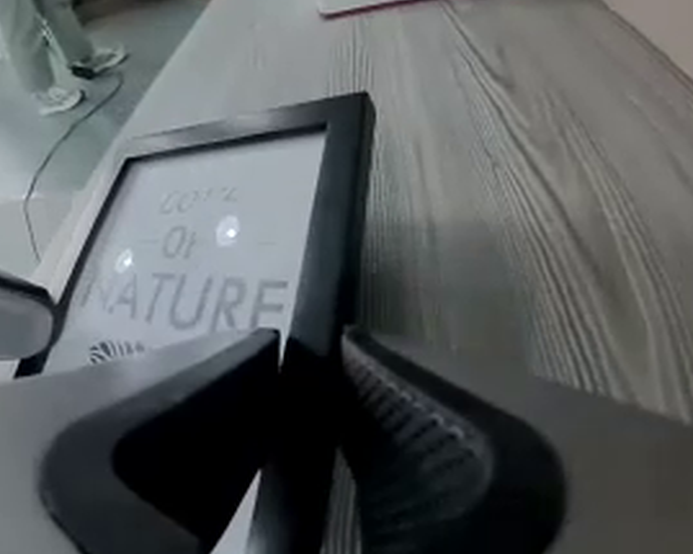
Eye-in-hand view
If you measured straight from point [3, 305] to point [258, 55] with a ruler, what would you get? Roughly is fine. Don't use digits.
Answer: three hundred seven millimetres
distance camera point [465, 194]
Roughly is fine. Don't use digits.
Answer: one hundred ninety-one millimetres
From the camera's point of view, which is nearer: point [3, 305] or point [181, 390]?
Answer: point [181, 390]
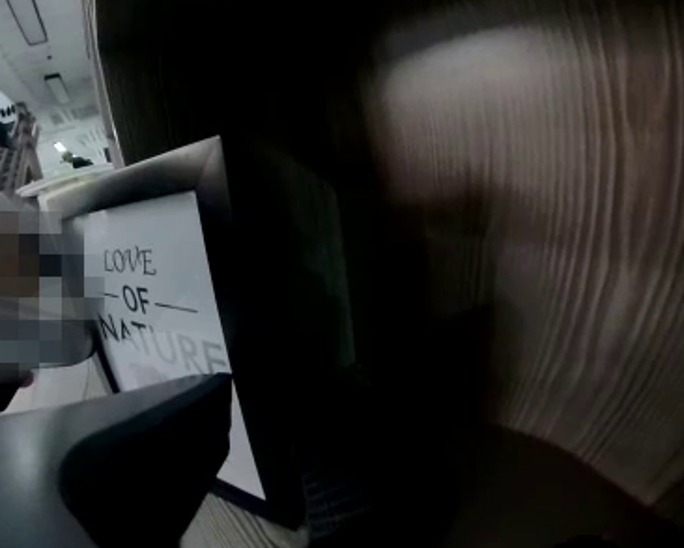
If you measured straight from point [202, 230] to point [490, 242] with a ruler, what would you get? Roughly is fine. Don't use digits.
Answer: one hundred twenty-nine millimetres
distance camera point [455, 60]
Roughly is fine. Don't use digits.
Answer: one hundred eight millimetres
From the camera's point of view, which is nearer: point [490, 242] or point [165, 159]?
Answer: point [165, 159]
